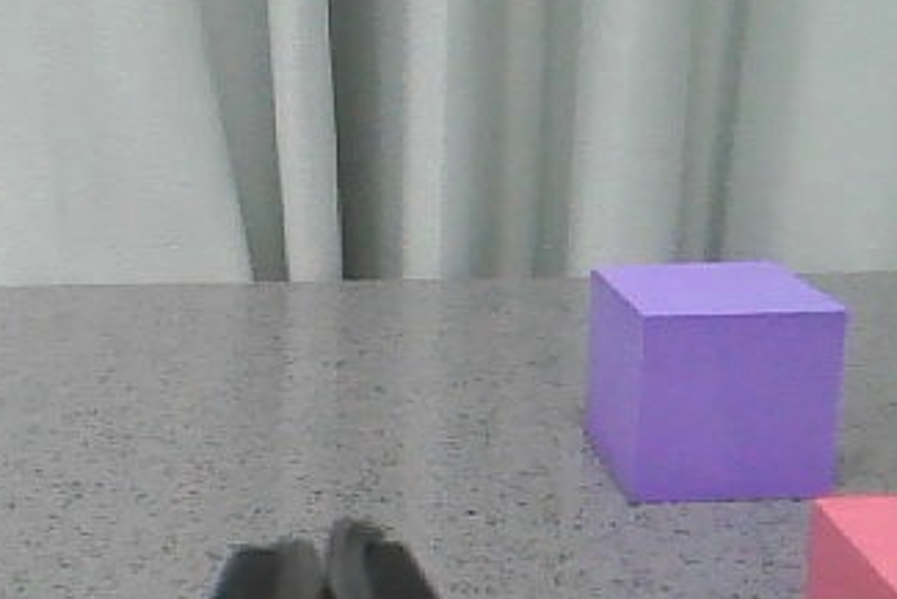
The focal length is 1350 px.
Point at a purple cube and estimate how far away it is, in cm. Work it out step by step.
Position in the image: (716, 354)
Edges: (589, 382), (840, 382)
Size in pixels = 840 - 589 = 251 px
Actual size: about 8.0 cm
Depth = focal length * actual size / size in pixels = 1350 * 8.0 / 251 = 43.0 cm
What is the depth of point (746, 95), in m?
0.686
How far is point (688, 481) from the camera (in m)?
0.410
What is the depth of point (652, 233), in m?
0.677
